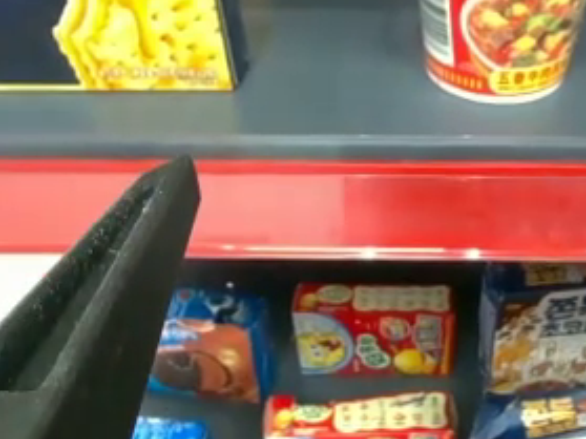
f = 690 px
Question: Camera distance of the point at column 542, row 421, in millimeters? No need to be exact. Just the number.
Answer: 463

Question: The point at column 148, row 127 closer than 140 mm to the lens?
Answer: nope

Question: The point at column 477, row 181 is how far from the camera, in millimeters? No need to be exact. Just the number.
Answer: 270

Question: What distance is there between the point at column 286, row 362 and the point at column 542, row 421, in millimeters? No need to be exact. Just the number.
Answer: 308

Question: I want to know how far the point at column 76, row 47 is from the camera. Answer in millimeters. No need to be exact. Just the number.
Answer: 323

Question: Is the point at column 450, row 66 nearer to the point the photo was taken from than the point at column 286, row 362?
Answer: yep

